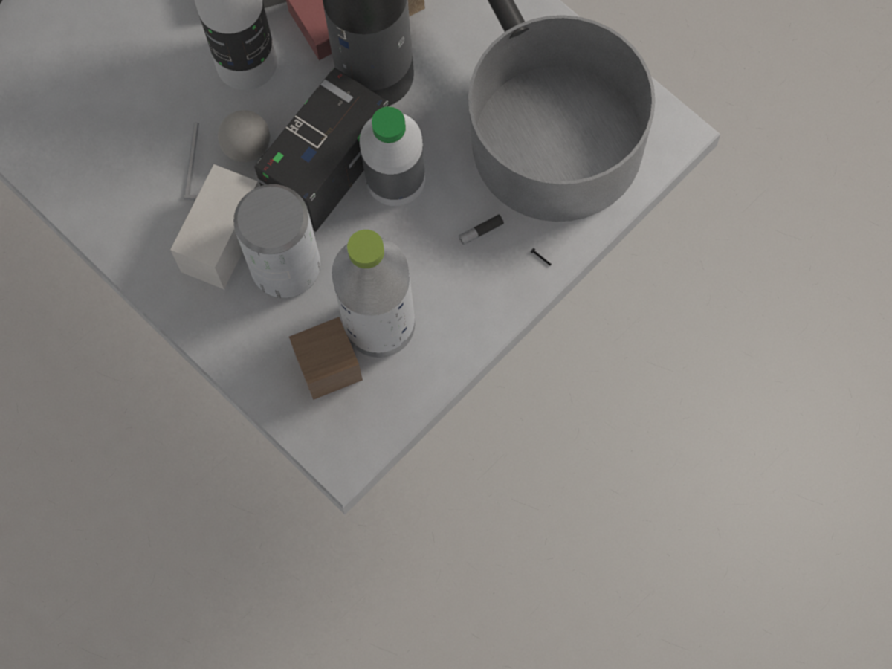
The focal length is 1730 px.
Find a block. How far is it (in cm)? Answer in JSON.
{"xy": [212, 229], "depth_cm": 158.2}
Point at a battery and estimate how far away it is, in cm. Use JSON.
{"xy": [481, 229], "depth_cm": 162.7}
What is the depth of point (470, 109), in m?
1.57
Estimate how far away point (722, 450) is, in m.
2.37
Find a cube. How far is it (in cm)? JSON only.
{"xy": [326, 357], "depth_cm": 155.0}
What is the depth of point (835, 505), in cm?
234.0
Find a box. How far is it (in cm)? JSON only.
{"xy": [322, 145], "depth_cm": 158.8}
